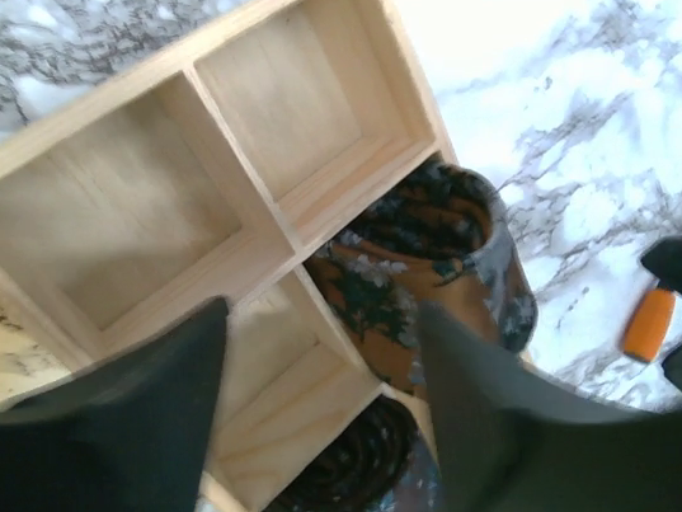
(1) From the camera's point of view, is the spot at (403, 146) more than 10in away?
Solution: no
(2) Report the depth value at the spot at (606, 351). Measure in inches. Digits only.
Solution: 16.7
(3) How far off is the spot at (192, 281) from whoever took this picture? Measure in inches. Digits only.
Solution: 7.9
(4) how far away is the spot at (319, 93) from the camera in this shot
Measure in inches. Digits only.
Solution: 8.9
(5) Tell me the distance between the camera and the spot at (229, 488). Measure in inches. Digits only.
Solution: 8.0
